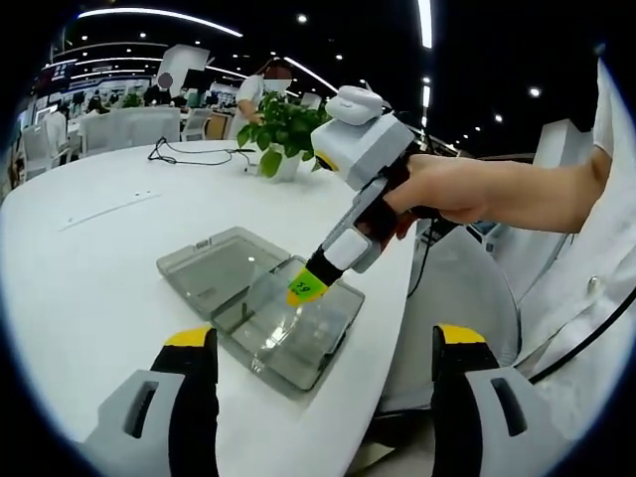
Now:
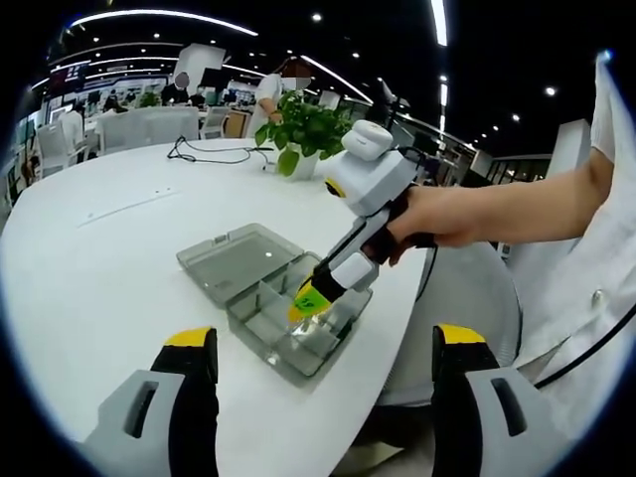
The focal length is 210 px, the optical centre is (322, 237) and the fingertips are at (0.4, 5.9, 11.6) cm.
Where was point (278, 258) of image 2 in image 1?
[264, 263]
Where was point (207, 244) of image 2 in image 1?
[188, 250]
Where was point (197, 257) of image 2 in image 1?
[178, 265]
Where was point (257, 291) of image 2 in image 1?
[244, 299]
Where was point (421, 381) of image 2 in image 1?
[419, 385]
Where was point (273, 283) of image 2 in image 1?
[260, 290]
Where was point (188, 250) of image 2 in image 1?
[168, 257]
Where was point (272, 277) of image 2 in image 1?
[259, 284]
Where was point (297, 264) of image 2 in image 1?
[284, 269]
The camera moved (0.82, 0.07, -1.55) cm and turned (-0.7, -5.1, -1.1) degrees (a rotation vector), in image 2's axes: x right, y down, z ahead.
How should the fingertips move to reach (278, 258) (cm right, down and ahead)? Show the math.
Same point in image 1: (264, 263)
Lens distortion: small
Without the rotation = (264, 263) rotated by (0.7, 5.1, 1.1) degrees = (283, 259)
Parallax in x = 283 - 278 = 5 px, too small to triangulate
Depth ≈ 31.1 cm
Right of the camera = (x - centre x) · depth / focal length = (278 - 322) · 31.1 / 210 = -6.5 cm
Down from the camera = (y - centre y) · depth / focal length = (258 - 237) · 31.1 / 210 = 3.1 cm
Offset = (right, down, depth) - fingertips = (-6.5, 3.1, 31.1) - (0.4, 5.9, 11.6) = (-6.9, -2.8, 19.5) cm
Between the fingers? no
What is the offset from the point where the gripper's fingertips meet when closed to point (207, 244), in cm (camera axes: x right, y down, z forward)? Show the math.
Same point in image 1: (188, 250)
Lens distortion: too large to triangulate
Depth ≈ 28.0 cm
Right of the camera ≈ -17.2 cm
Down from the camera ≈ 1.1 cm
Offset = (right, down, depth) - fingertips = (-17.2, 1.1, 28.0) - (0.4, 5.9, 11.6) = (-17.6, -4.8, 16.4) cm
Between the fingers? no
